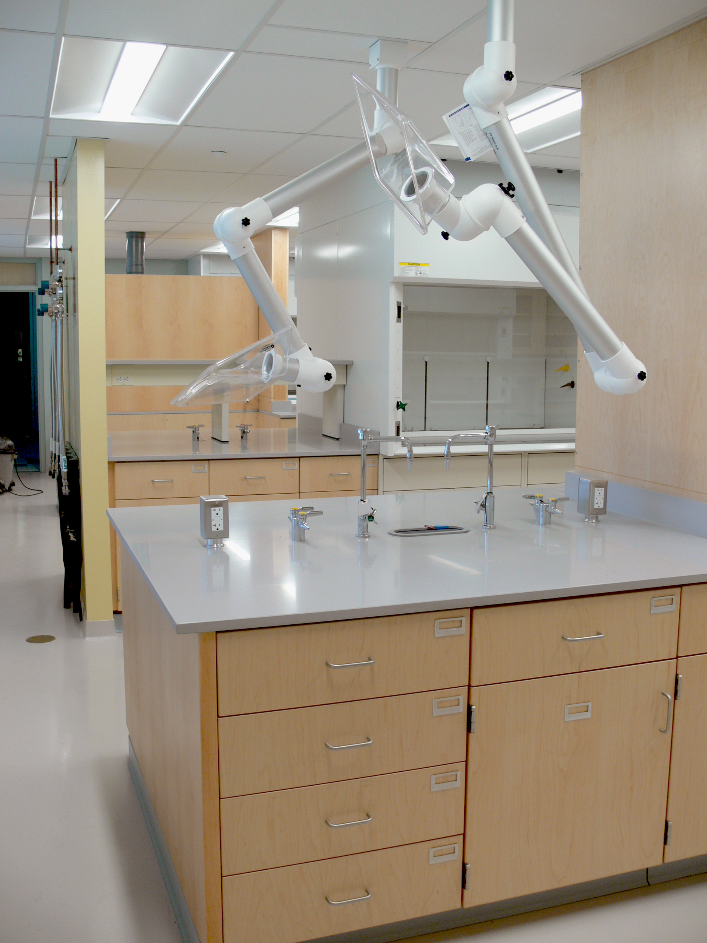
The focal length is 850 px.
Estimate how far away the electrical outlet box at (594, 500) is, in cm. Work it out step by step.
Opposite edges: (593, 478), (591, 522)
Actual span: about 15.7 cm
Span in the image = sqrt((593 - 591)^2 + (522 - 478)^2) = 44 px
Depth = focal length * actual span / span in the image = 850 * 15.7 / 44 = 303.3 cm
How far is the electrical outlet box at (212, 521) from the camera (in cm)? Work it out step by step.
Opposite edges: (213, 495), (214, 547)
Actual span: about 15.9 cm
Span in the image = sqrt((214 - 213)^2 + (547 - 495)^2) = 52 px
Depth = focal length * actual span / span in the image = 850 * 15.9 / 52 = 259.9 cm
